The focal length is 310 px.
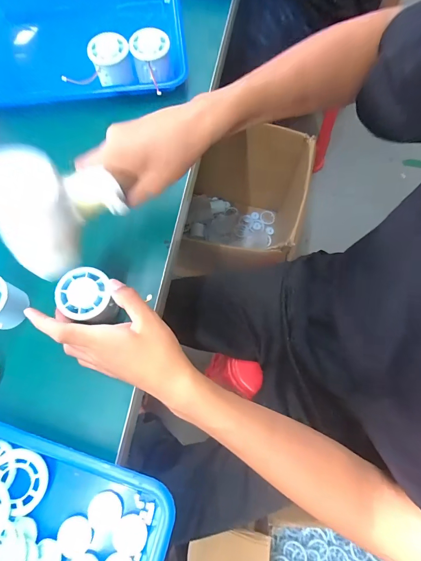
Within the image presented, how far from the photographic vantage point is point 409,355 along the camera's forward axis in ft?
1.055

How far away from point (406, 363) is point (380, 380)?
0.151 ft

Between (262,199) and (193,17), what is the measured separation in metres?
0.657

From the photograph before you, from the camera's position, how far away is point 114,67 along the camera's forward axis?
446 millimetres

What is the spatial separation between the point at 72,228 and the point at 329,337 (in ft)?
1.220

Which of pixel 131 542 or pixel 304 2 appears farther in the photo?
pixel 304 2

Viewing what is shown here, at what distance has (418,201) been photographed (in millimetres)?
280

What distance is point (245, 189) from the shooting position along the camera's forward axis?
1.153 meters

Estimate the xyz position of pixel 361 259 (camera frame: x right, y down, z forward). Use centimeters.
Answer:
(17.9, -2.5, 38.2)

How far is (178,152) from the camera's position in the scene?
0.302 meters

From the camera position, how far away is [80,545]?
29.5 centimetres

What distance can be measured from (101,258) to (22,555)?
32.3 cm

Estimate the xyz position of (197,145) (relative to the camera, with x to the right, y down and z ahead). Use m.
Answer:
(-0.013, -0.131, 0.302)

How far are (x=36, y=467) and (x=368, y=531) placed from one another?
318 millimetres

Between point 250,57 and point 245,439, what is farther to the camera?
point 250,57

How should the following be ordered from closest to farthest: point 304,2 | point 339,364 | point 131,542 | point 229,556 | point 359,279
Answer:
point 131,542 < point 359,279 < point 339,364 < point 229,556 < point 304,2

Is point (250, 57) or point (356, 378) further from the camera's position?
point (250, 57)

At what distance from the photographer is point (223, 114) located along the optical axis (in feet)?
0.963

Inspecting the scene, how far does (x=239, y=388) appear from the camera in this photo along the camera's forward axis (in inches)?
25.65

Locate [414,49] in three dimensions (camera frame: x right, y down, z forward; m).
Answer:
(0.167, -0.190, 0.262)

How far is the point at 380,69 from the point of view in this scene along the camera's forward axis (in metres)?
0.289

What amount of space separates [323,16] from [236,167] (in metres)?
0.452

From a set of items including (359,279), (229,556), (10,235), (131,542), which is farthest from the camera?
(229,556)
